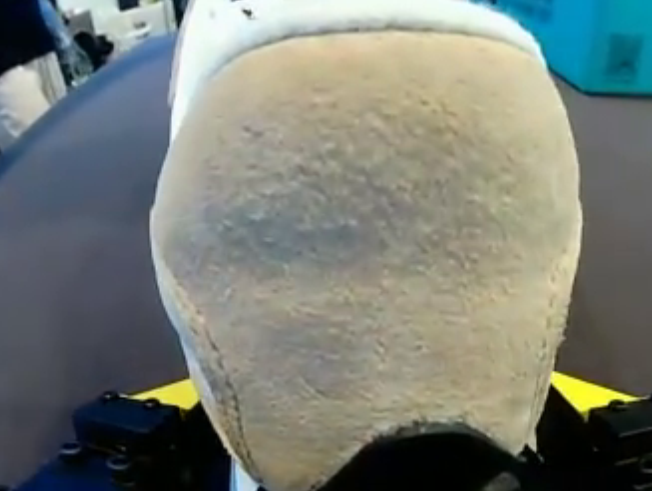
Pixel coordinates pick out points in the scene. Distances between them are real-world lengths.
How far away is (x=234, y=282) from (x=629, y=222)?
20.9 cm

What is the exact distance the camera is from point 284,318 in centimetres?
5.5

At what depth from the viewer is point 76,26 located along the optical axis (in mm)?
2840

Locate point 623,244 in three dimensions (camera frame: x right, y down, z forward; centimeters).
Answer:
(14.2, 0.1, 16.6)

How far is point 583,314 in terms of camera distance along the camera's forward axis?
142 mm

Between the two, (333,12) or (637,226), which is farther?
(637,226)

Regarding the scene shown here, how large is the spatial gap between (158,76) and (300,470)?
545 mm

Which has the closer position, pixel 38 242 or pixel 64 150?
pixel 38 242

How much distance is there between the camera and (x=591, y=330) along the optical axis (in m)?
0.136

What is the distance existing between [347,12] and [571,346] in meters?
0.140

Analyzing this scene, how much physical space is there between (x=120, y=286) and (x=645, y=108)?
42.1 cm

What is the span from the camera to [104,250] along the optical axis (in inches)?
8.41

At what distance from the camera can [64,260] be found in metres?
0.212

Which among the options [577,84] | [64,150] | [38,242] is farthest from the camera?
[64,150]

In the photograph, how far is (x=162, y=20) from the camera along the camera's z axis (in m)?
3.924

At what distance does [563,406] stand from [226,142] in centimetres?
8.8

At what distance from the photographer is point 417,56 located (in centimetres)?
4.5

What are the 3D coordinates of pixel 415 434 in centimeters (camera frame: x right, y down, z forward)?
(1.2, 2.8, 5.6)

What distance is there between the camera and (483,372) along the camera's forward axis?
5.6 cm

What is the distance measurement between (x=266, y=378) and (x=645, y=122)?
1.172 feet

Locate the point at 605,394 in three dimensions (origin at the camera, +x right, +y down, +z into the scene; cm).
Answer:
(6.4, 3.6, 7.8)

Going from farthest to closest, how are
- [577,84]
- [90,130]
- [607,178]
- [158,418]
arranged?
[90,130], [577,84], [607,178], [158,418]

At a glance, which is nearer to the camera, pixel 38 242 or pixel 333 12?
pixel 333 12
